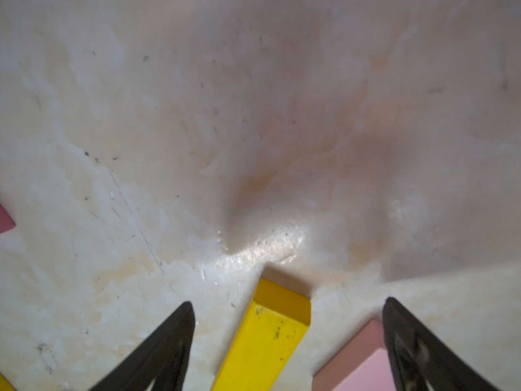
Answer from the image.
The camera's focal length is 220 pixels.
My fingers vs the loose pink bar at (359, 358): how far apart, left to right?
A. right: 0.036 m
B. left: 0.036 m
A
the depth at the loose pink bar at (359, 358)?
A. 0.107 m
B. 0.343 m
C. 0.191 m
A
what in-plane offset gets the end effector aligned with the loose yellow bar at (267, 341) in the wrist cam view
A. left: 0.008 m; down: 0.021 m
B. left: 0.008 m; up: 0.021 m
A
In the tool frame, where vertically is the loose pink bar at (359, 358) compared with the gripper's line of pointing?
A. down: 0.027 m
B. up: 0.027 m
A
